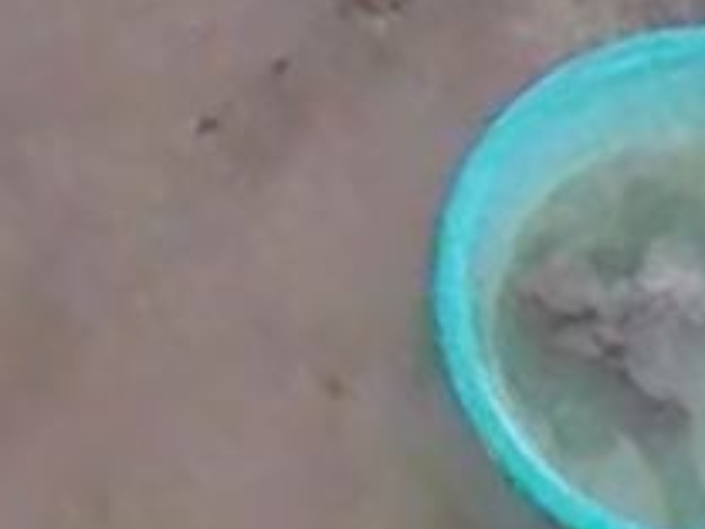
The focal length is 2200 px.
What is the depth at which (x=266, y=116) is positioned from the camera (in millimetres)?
1666

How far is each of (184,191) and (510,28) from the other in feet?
0.912

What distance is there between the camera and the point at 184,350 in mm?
1759

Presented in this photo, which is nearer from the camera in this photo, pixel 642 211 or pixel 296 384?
pixel 642 211

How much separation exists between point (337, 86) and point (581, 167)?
22.6cm

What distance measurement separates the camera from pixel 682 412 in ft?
4.945

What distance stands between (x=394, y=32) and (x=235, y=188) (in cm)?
17.1

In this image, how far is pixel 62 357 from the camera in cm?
176.1

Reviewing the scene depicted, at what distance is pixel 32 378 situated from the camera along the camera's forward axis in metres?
1.768

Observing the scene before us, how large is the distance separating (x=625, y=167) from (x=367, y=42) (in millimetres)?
237

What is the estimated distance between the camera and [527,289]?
1512 mm

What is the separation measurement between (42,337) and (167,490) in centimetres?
16.2

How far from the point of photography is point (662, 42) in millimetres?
1527

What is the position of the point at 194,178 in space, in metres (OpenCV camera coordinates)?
(-0.122, -0.067, 1.696)

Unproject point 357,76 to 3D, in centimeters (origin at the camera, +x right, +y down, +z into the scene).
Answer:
(0.4, -14.1, 165.4)

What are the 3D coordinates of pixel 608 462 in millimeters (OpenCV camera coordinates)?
(168, 131, 1490)

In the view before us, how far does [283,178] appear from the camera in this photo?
5.534 feet

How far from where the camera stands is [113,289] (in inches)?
68.26

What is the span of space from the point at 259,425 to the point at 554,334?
341mm

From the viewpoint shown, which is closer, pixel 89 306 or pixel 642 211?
pixel 642 211
